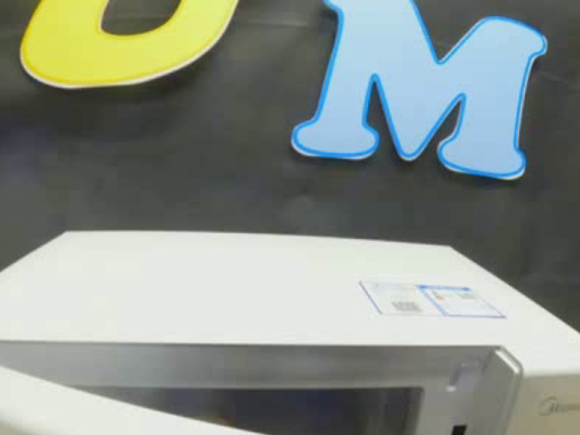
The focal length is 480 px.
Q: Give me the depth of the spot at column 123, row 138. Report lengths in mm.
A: Approximately 579 mm
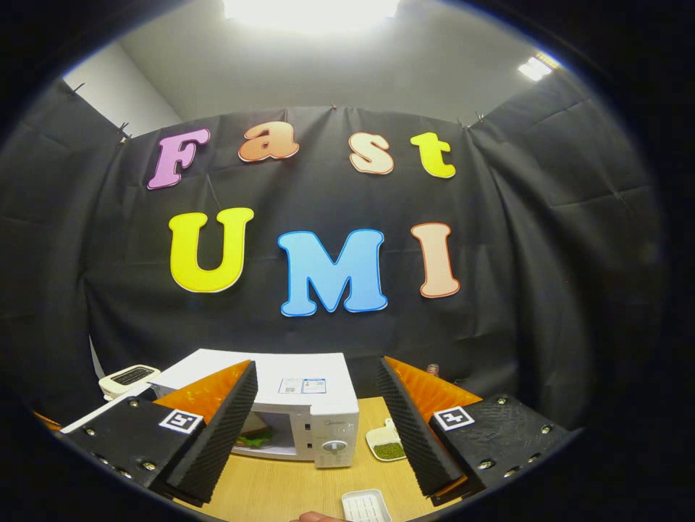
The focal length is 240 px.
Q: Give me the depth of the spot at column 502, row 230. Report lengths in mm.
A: Approximately 824 mm
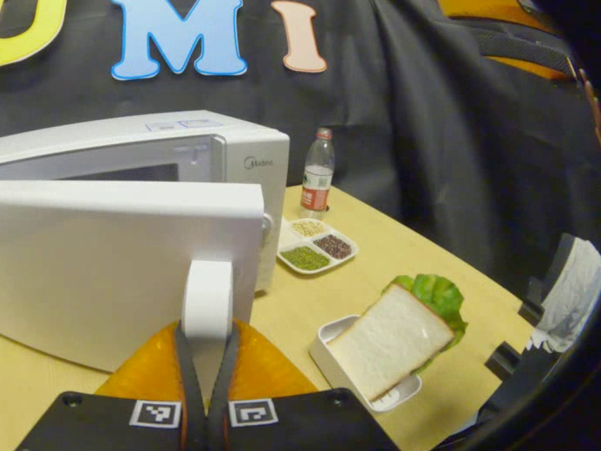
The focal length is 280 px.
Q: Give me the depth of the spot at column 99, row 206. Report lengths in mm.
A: Approximately 107 mm
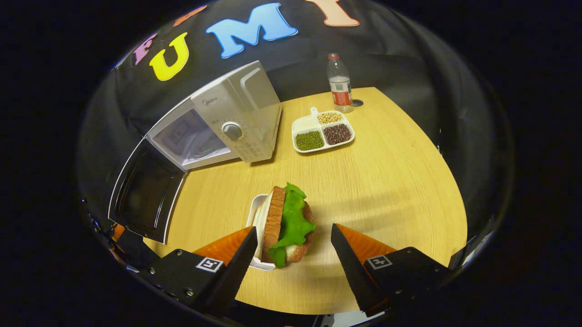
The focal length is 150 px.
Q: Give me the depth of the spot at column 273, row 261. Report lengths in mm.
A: Approximately 122 mm
